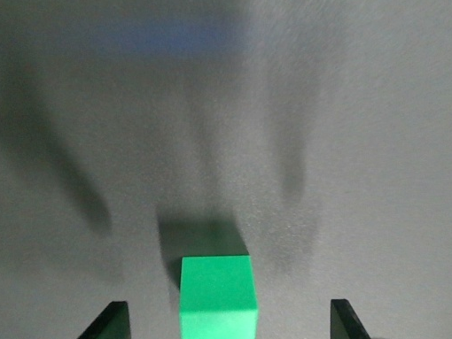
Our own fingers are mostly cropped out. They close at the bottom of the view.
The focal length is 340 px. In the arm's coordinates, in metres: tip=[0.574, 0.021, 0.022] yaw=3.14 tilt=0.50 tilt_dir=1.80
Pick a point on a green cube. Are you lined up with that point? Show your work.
Green cube: at (219, 302)
Going straight down, the gripper lands at: (231, 322)
Error right in the image ≈ -0.005 m
Error up in the image ≈ 0.017 m
Image right, in the arm's axes = (cos(yaw), sin(yaw)) = (cos(3.14), sin(3.14)) = (-1.000, 0.002)
Image up, in the arm's axes = (-sin(yaw), cos(yaw)) = (-0.002, -1.000)
Move = error right · image right + error up · image up = -0.005 · (-1.000, 0.002) + 0.017 · (-0.002, -1.000) = (0.005, -0.017) m
Target = tip + move = (0.574, 0.021) + (0.005, -0.017) = (0.579, 0.004) m
Distance to move = √(0.005² + (-0.017)²) = 0.018 m
Lined up (within 0.02 m)? 0.018 < 0.02, so yes
